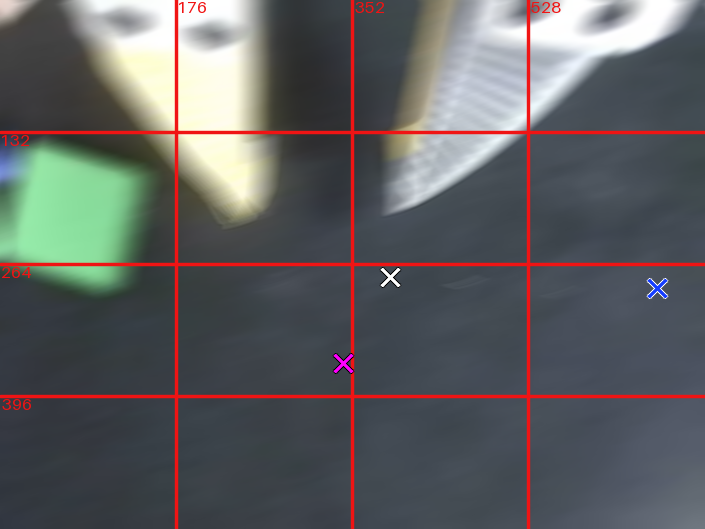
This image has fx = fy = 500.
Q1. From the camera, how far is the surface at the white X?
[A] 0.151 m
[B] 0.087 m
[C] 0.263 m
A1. A

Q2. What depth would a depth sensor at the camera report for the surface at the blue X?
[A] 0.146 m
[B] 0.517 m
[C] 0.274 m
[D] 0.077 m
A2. A

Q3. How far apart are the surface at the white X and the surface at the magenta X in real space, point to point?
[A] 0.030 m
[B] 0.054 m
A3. A

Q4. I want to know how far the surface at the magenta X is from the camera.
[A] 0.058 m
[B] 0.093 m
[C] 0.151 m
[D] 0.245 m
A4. C

